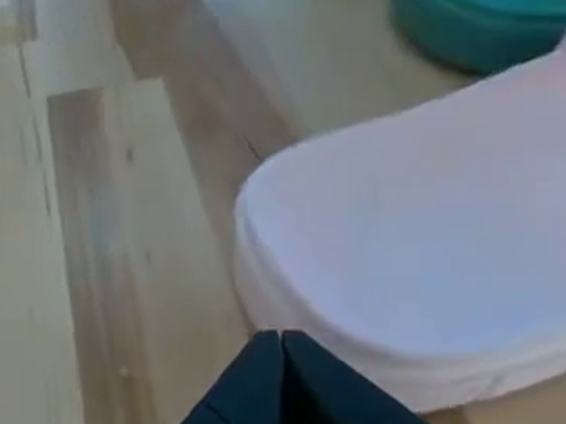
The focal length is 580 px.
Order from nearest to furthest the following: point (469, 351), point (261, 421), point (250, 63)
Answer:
point (261, 421) → point (469, 351) → point (250, 63)

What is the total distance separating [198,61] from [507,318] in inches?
5.72

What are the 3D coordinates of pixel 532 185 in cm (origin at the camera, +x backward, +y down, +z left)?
(-18.0, -0.7, -7.3)

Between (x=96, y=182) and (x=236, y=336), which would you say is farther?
(x=96, y=182)

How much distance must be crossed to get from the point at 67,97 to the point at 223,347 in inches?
4.63

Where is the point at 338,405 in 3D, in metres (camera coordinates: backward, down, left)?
(-0.073, 0.025, -0.007)

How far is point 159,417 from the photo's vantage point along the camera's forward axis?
131 millimetres

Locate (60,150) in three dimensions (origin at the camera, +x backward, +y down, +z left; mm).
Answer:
(-190, -21, 75)

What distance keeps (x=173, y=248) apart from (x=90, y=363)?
4.1cm

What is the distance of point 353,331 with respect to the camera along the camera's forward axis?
14.0 cm

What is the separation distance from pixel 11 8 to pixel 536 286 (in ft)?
0.758

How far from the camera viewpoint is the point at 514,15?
217 mm

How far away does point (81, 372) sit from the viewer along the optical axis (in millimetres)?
137

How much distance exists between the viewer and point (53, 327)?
0.145m

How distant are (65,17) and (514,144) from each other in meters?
0.183

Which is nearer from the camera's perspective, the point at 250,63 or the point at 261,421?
the point at 261,421

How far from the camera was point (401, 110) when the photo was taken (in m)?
0.212

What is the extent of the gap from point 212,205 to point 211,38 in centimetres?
9.1

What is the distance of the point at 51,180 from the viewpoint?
180mm

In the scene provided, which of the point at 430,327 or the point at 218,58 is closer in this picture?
the point at 430,327

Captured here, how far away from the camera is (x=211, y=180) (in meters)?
0.184

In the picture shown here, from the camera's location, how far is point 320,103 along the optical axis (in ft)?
0.696

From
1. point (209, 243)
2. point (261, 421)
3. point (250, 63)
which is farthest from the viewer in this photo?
point (250, 63)
